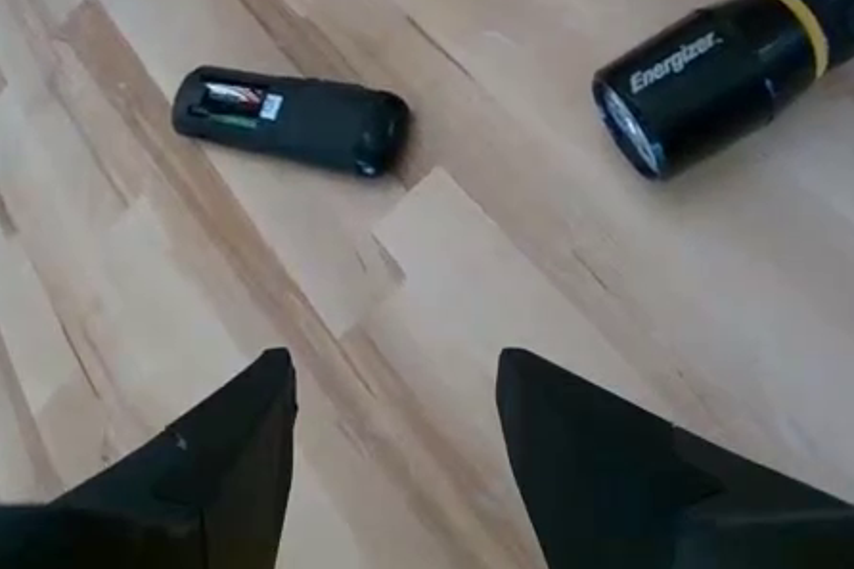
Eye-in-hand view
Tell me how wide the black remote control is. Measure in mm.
38mm

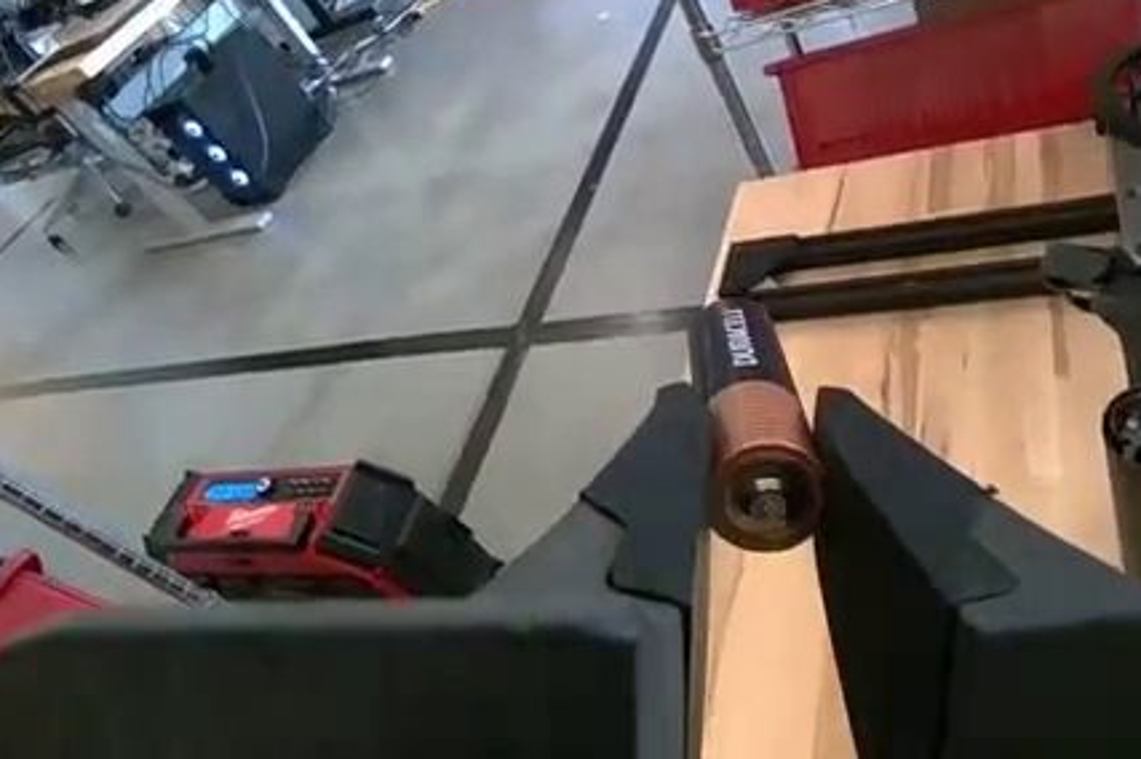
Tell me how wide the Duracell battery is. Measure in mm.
10mm

